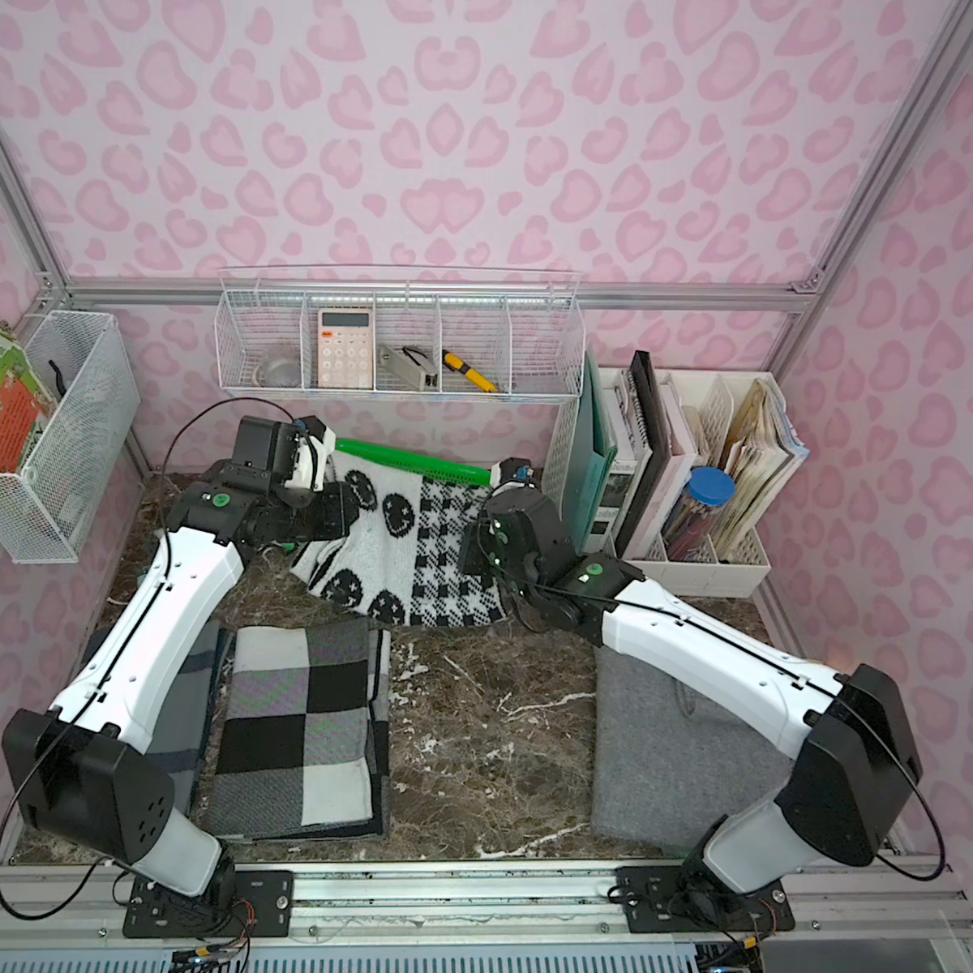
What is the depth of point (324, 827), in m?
0.80
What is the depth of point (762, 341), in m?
1.06
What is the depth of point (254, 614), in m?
1.02
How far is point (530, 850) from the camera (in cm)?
78.9
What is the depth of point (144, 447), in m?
1.24
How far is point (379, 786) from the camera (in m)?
0.82
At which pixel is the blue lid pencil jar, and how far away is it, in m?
(688, 534), 0.981 m
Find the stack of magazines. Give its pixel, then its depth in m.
(764, 447), 0.888 m
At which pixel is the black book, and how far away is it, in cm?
(642, 370), 93.5 cm
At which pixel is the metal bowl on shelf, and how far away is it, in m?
(276, 373), 0.963 m
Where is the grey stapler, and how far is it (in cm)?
(422, 374), 90.9 cm
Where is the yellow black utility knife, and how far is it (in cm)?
(477, 379), 99.5 cm
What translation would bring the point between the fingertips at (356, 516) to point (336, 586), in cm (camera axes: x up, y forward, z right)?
-9.1, -1.9, -2.4
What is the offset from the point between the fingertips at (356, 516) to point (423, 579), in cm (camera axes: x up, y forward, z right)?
-8.8, 4.7, 9.0
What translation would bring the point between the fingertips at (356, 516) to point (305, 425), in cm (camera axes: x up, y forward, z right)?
10.7, -8.0, -5.4
